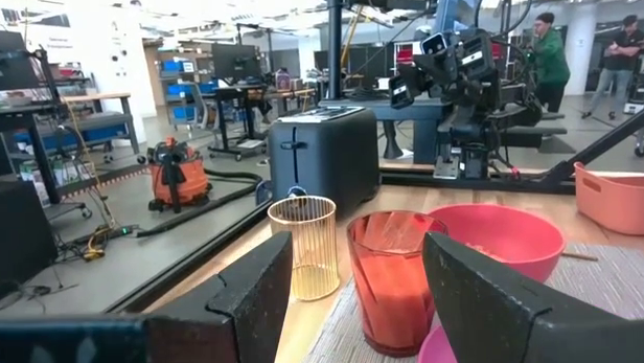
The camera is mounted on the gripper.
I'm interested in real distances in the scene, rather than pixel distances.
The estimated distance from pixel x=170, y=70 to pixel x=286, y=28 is 1.91 m.
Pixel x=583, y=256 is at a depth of 0.43 m.
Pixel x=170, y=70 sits 5.25 m from the camera.
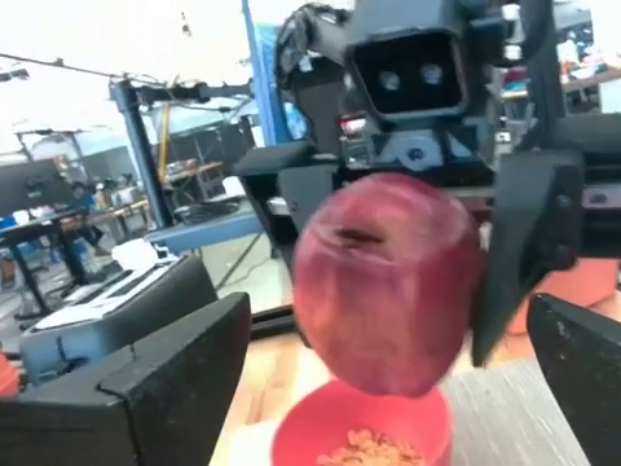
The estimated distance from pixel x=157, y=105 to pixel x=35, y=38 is 3.75 m.
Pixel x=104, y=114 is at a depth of 5.00 m.
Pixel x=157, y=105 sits 1.15 m from the camera.
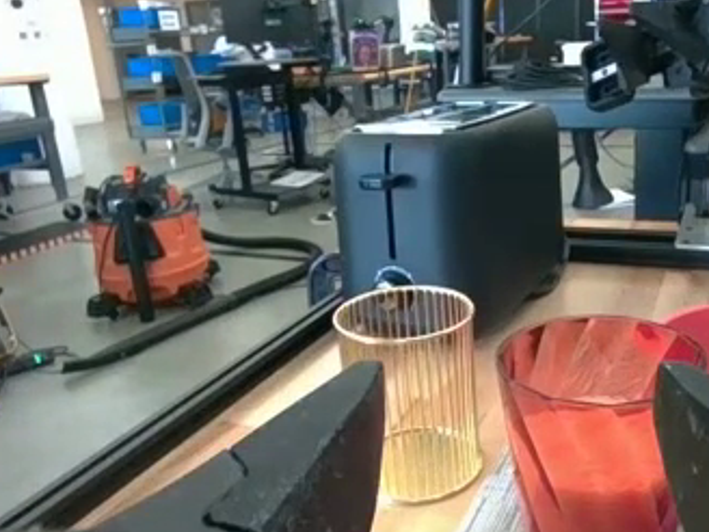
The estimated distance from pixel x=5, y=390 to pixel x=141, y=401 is 0.53 m.
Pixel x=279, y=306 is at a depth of 2.96 m.
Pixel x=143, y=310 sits 2.97 m from the camera.
